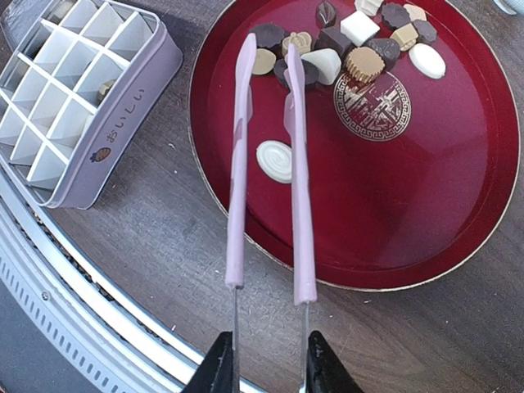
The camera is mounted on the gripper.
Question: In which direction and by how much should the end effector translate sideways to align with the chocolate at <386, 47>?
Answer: 10.1 cm right, roughly.

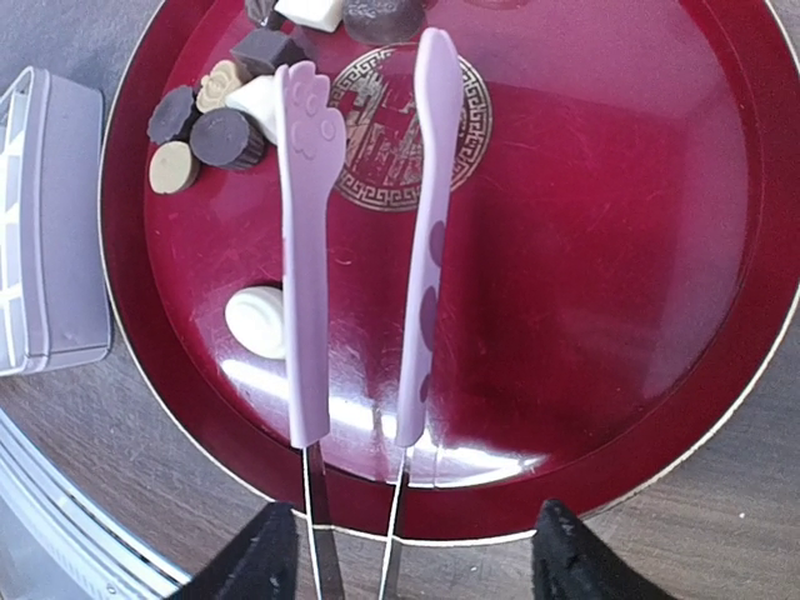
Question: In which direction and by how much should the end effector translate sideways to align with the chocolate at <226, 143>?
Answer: 7.4 cm left, roughly.

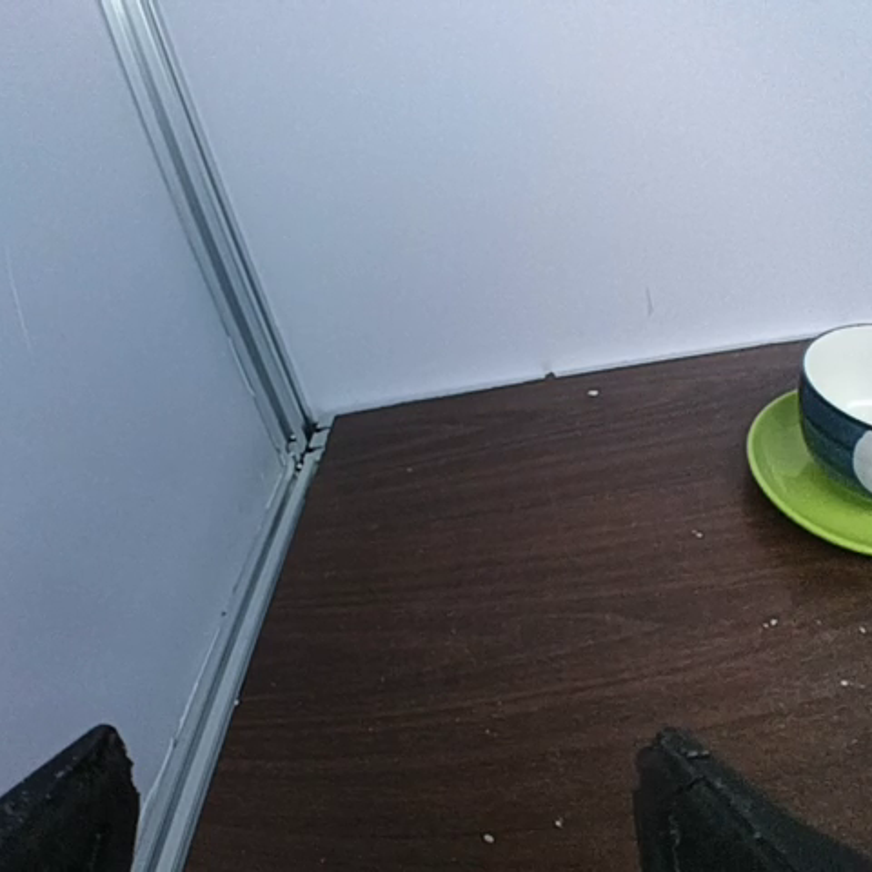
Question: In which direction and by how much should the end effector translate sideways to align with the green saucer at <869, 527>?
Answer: 23.9 cm right, roughly.

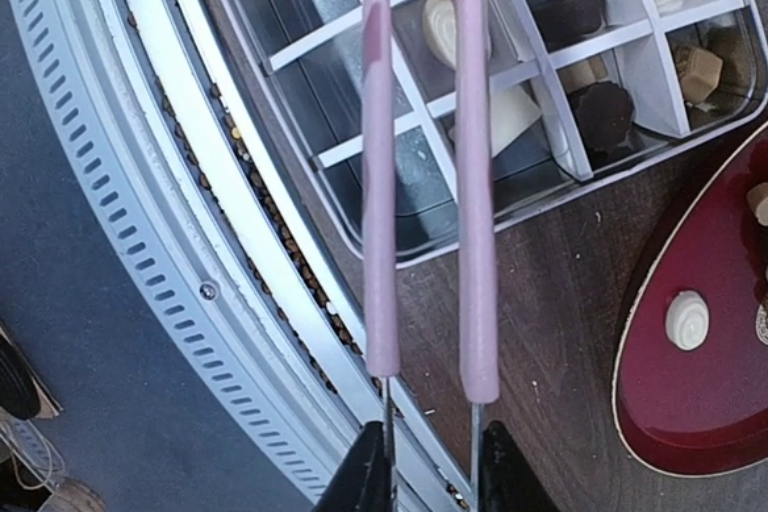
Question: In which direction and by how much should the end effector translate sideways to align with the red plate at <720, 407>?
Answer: 21.8 cm right, roughly.

